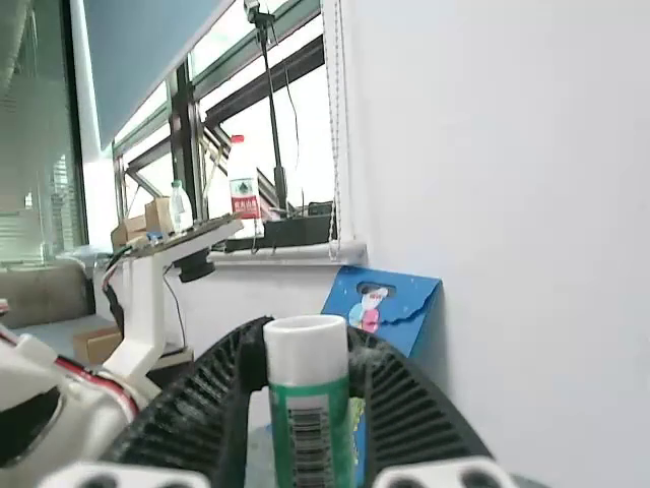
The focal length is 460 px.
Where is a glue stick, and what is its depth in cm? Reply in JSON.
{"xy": [306, 346], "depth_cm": 10.8}
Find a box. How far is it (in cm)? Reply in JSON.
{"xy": [156, 210], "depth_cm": 147.6}
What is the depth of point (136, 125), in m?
2.010
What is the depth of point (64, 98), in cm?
232.8
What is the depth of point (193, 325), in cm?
119.3
